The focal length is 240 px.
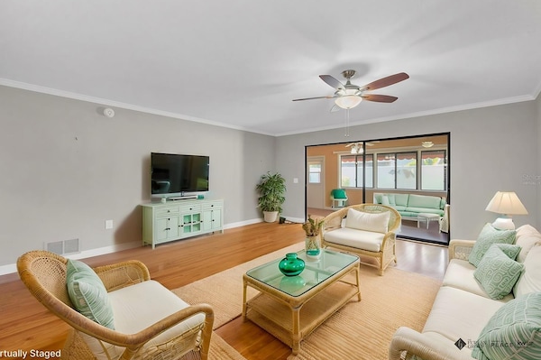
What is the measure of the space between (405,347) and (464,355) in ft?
0.78

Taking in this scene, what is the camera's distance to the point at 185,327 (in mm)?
1423

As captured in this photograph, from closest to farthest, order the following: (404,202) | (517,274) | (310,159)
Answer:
(517,274) < (404,202) < (310,159)

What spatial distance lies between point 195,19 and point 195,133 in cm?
338

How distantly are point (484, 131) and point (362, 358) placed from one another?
4.30 m

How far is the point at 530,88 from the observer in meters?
3.36

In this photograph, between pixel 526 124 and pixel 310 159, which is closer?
pixel 526 124

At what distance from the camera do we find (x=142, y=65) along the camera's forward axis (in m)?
2.61

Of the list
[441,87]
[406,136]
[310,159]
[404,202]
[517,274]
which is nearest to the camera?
[517,274]

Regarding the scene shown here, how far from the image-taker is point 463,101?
3949 mm

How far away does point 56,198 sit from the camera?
11.1ft

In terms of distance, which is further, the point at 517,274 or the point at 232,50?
the point at 232,50

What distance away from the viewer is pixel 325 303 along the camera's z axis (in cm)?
220

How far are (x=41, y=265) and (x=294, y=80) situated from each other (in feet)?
9.54

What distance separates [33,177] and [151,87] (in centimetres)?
202

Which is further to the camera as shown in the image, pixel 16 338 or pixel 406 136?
pixel 406 136

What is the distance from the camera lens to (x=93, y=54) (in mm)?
2370

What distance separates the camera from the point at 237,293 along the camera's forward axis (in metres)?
2.58

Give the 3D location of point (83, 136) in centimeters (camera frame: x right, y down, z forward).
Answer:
(-289, -67, 363)

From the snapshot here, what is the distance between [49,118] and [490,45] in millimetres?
5293

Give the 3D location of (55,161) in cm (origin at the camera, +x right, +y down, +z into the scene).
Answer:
(-309, -27, 337)

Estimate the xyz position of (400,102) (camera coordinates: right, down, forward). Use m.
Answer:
(2.17, -1.29, 4.00)

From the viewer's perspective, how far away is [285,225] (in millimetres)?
6232
